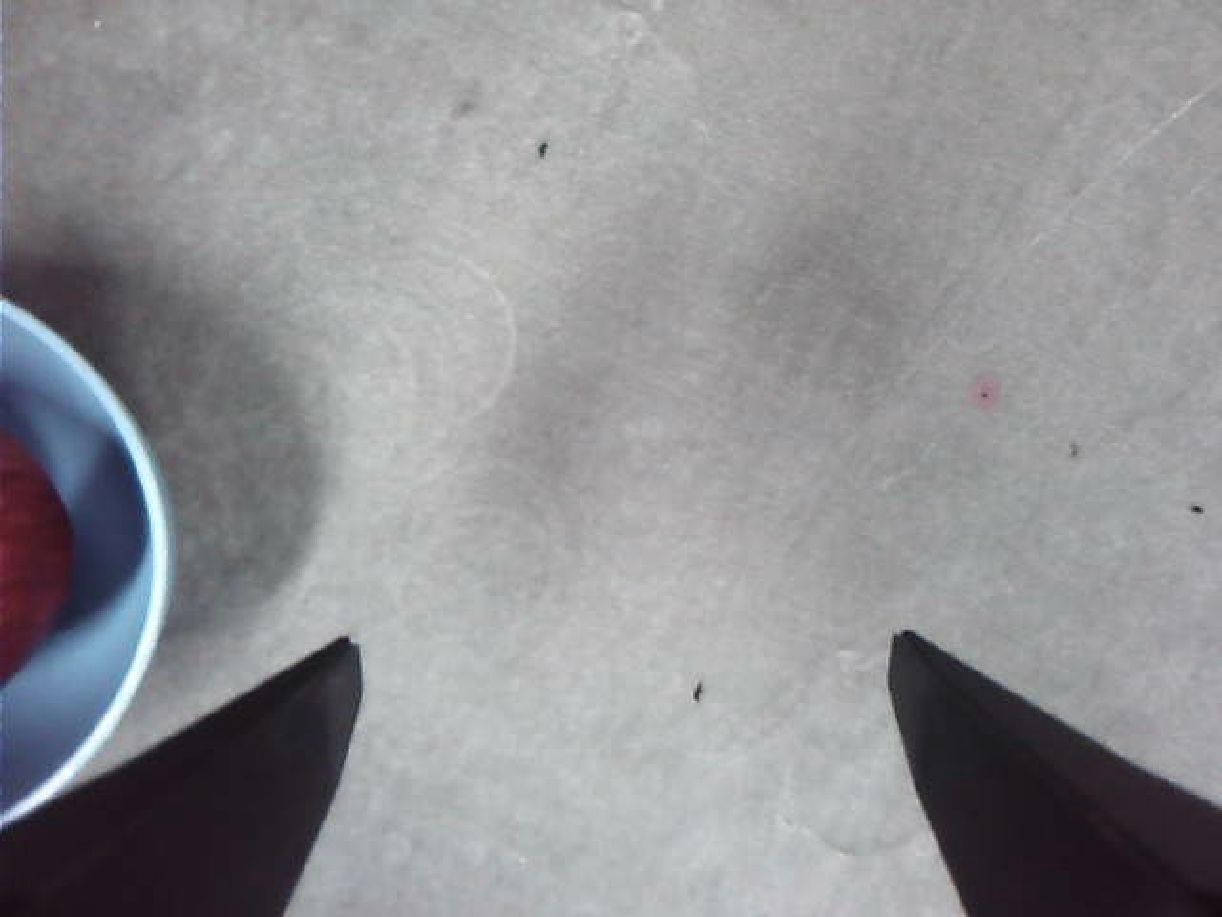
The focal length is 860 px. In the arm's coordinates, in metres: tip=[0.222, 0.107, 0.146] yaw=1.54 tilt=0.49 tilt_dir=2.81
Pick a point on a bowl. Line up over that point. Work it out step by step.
Bowl: pixel (115, 575)
Where the gripper would land: (554, 599)
Error right in the picture ≈ -0.111 m
Error up in the picture ≈ 0.007 m
Picture right, in the arm's axes = (cos(yaw), sin(yaw)) = (cos(1.54), sin(1.54)) = (0.031, 1.000)
Picture up, in the arm's axes = (-sin(yaw), cos(yaw)) = (-1.000, 0.031)
Move = error right × picture right + error up × picture up = -0.111 × (0.031, 1.000) + 0.007 × (-1.000, 0.031) = (-0.010, -0.111) m
New position = tip + move = (0.222, 0.107) + (-0.010, -0.111) = (0.212, -0.004) m
Distance to move = √((-0.010)² + (-0.111)²) = 0.111 m
Already lined up (within 0.02 m)? 0.111 ≥ 0.02, so no
